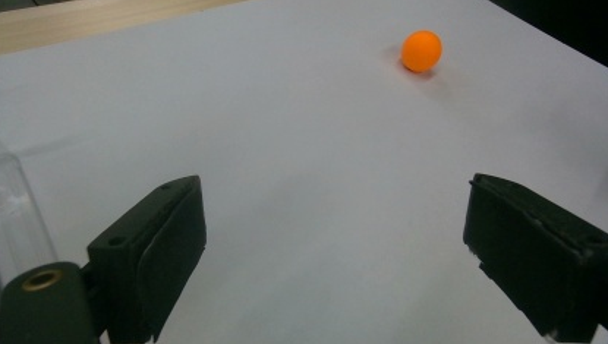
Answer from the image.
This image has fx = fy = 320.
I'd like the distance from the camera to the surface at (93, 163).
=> 8.4 in
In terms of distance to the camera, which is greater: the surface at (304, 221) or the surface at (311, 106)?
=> the surface at (311, 106)
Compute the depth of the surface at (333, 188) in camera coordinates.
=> 9.3 in
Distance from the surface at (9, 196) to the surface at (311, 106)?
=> 8.6 in
